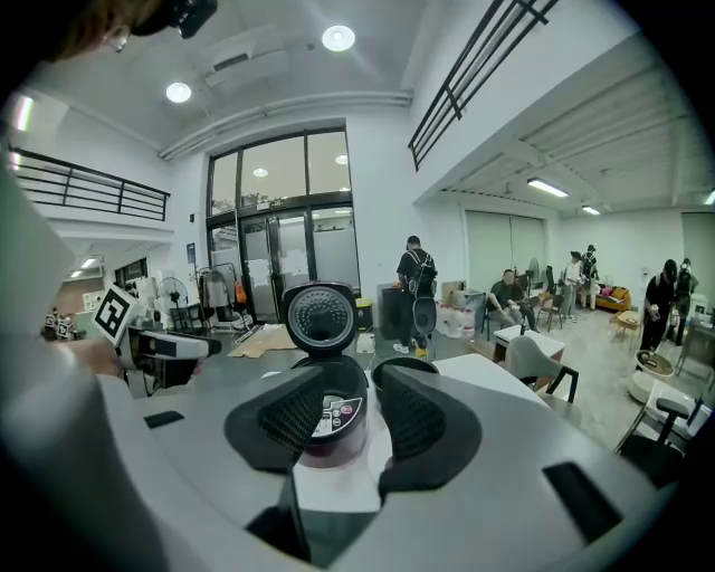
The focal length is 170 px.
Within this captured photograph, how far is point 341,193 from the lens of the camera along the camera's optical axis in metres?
3.249

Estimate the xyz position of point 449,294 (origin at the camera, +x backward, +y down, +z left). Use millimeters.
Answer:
(-3274, 240, -2007)

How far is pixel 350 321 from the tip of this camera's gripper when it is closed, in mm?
494

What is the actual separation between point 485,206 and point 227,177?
6.146 metres

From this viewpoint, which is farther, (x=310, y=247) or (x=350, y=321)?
(x=310, y=247)

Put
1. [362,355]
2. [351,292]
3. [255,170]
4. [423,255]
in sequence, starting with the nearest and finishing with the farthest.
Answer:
[351,292], [423,255], [362,355], [255,170]

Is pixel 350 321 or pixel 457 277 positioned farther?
pixel 457 277

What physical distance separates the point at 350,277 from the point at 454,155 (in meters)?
2.725

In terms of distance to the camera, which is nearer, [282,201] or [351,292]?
[351,292]

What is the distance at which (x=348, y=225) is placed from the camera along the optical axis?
338.3 centimetres

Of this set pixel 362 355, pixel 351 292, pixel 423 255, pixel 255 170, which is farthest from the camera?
pixel 255 170

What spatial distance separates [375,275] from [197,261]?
3944 mm

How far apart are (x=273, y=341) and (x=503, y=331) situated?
10.987ft

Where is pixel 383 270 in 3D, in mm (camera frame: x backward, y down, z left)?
(-3256, -236, -575)

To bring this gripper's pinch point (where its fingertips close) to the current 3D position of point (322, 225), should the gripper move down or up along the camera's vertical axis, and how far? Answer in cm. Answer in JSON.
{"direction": "up", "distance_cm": 125.9}

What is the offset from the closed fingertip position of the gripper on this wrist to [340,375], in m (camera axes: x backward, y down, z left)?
(-0.454, 0.281, 0.044)

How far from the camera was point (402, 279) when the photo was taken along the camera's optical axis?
6.949 feet

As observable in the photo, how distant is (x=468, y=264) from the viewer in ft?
10.577

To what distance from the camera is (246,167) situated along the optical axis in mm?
3129

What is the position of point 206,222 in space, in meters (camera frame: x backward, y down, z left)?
(-3.131, -1.434, 3.529)

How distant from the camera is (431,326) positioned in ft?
6.396

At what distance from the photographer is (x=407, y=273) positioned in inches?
80.20

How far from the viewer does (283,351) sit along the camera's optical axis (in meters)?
2.450

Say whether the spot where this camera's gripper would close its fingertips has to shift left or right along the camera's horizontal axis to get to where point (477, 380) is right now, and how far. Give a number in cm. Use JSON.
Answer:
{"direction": "right", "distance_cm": 53.9}

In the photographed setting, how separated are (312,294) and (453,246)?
3532 mm

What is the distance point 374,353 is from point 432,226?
2666 mm

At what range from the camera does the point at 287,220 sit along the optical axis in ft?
10.849
